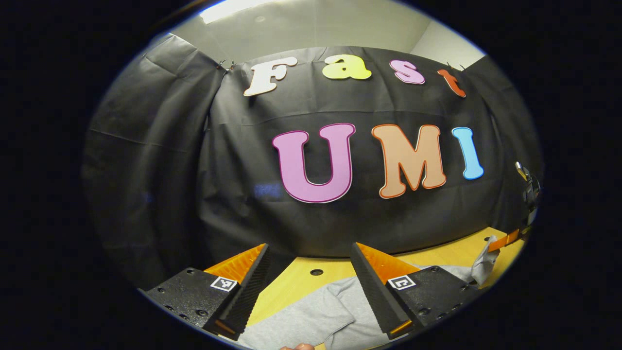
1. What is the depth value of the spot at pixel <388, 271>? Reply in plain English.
The camera is 3.1 inches from the spot at pixel <388, 271>.
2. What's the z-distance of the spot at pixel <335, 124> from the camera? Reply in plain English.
Approximately 21.1 inches.
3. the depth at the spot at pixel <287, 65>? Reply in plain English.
About 24.0 inches from the camera.
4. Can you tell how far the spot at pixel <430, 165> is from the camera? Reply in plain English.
I'd say 19.2 inches.
